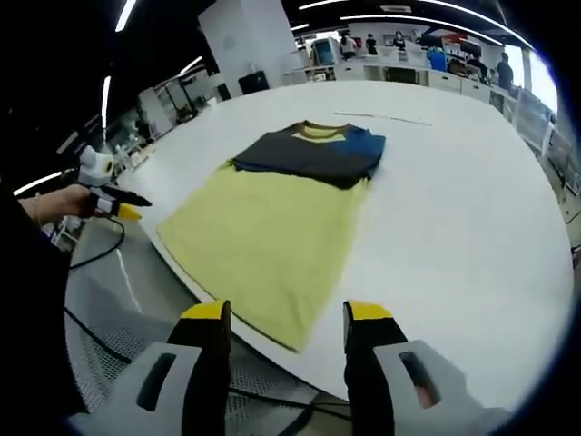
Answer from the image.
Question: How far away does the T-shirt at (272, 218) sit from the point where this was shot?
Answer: 279 mm

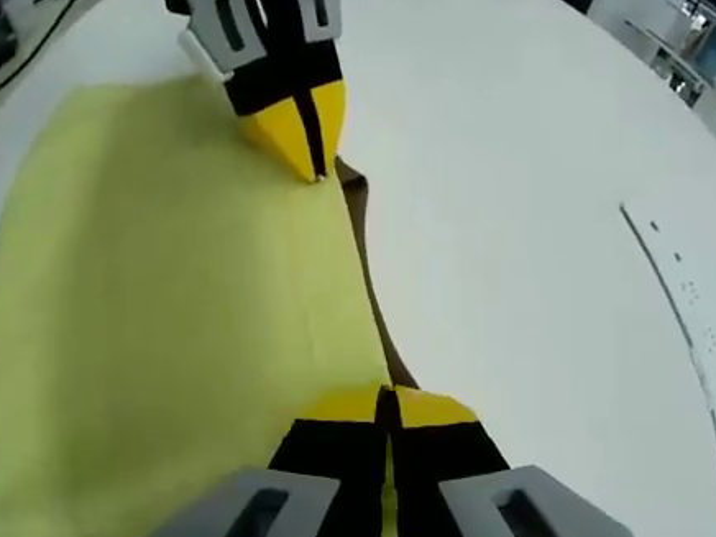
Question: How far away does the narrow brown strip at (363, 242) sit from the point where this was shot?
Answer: 159 mm

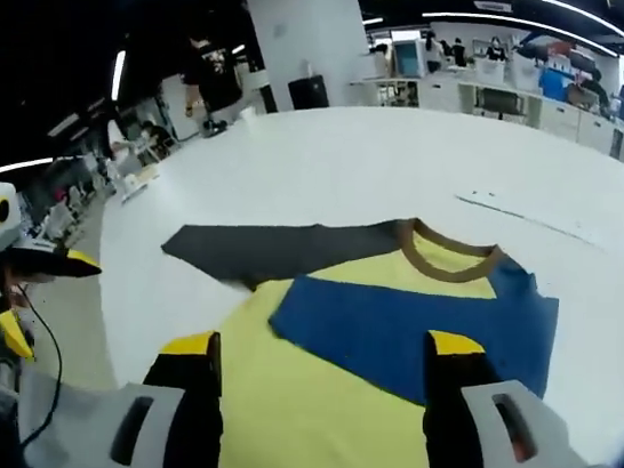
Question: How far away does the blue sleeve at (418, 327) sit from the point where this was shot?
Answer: 207 mm

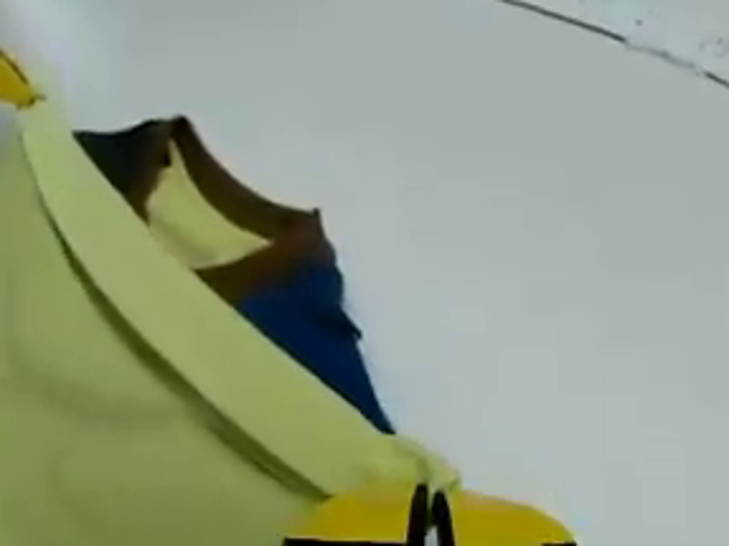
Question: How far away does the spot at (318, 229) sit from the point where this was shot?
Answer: 219 mm

